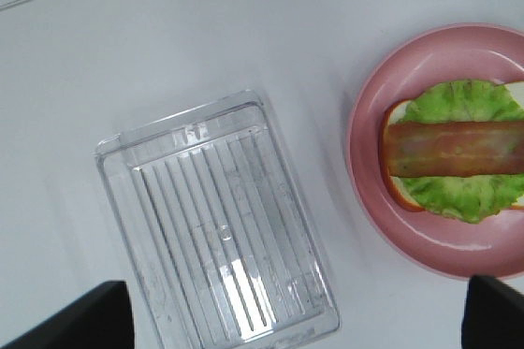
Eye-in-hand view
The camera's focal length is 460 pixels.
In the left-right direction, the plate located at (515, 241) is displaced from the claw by 0.18 m to the right.
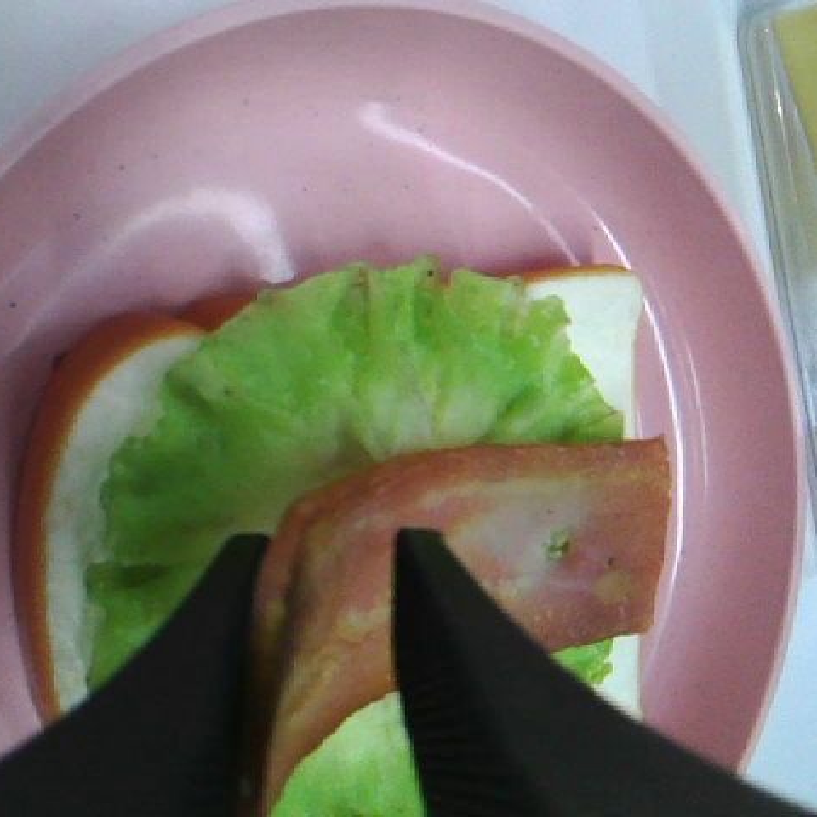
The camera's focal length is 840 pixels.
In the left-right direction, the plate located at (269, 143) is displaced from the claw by 0.01 m to the left.
